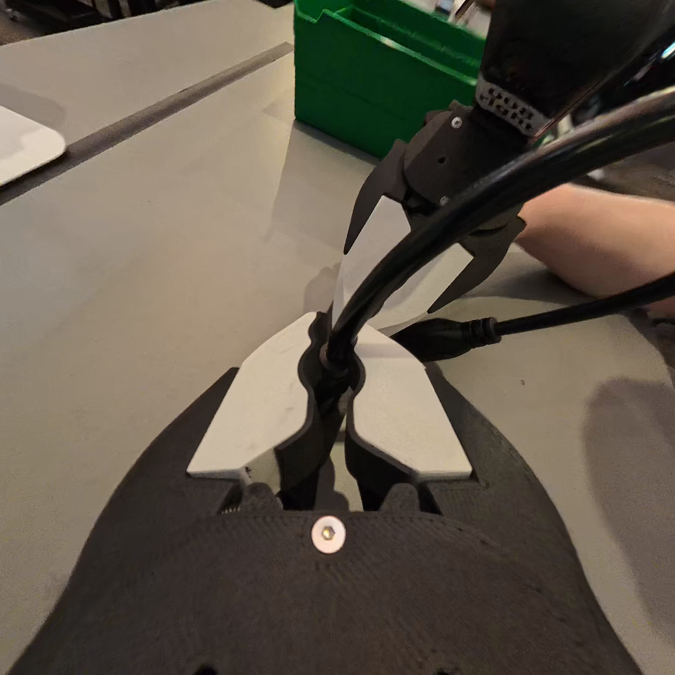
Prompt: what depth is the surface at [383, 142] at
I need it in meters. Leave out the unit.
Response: 0.345

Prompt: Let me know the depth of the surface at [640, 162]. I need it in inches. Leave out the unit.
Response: 113.8

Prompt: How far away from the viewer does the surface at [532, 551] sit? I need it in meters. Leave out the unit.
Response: 0.051

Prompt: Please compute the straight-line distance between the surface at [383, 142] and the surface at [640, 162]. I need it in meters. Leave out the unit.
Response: 4.252

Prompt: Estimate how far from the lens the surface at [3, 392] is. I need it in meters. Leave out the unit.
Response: 0.150

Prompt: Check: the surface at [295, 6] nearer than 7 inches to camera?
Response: no

